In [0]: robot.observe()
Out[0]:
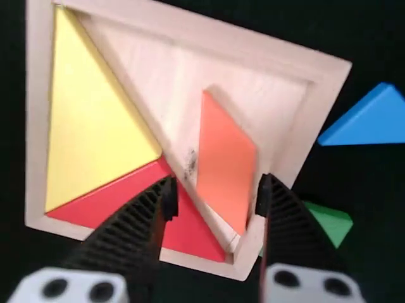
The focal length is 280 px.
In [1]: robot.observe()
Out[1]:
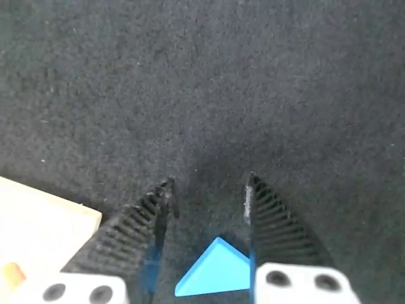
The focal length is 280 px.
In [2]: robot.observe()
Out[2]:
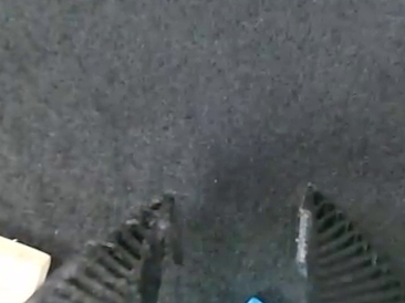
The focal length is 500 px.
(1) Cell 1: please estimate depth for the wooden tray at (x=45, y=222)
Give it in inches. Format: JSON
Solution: {"result_in": 5.4}
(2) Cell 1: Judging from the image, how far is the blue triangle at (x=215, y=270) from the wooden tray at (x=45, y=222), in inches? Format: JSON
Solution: {"result_in": 3.3}
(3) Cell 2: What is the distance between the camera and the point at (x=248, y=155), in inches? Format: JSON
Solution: {"result_in": 5.2}
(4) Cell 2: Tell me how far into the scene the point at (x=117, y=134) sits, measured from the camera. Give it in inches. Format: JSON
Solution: {"result_in": 5.2}
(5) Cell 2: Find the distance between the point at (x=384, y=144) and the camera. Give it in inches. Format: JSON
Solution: {"result_in": 5.1}
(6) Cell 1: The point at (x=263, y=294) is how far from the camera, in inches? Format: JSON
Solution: {"result_in": 2.9}
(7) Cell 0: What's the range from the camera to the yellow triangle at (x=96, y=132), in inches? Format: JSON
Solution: {"result_in": 4.9}
